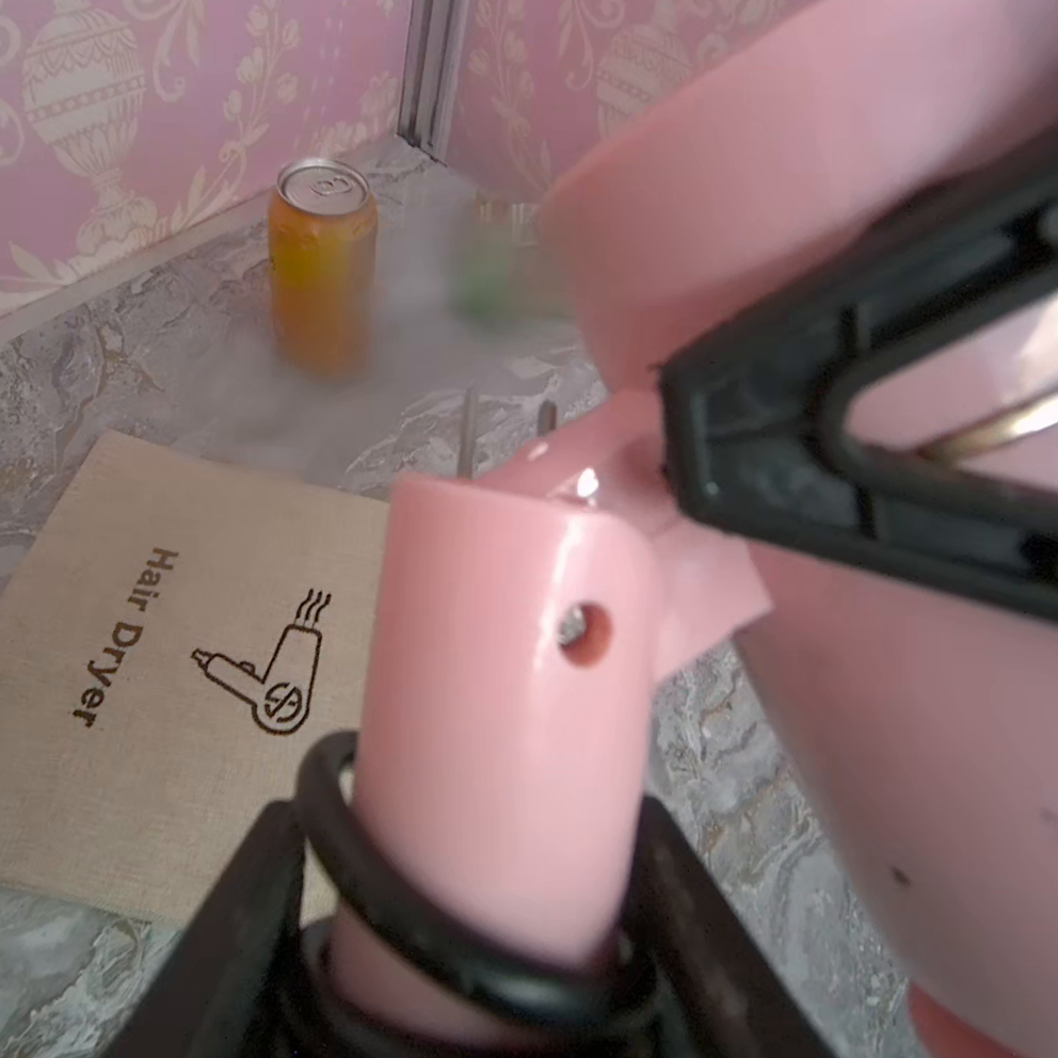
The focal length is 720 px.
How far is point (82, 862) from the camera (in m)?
0.296
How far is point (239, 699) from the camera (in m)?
0.348
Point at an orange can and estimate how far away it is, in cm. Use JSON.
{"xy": [320, 212], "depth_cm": 40.3}
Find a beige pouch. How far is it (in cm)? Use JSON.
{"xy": [164, 666], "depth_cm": 35.1}
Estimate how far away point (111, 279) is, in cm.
50.7
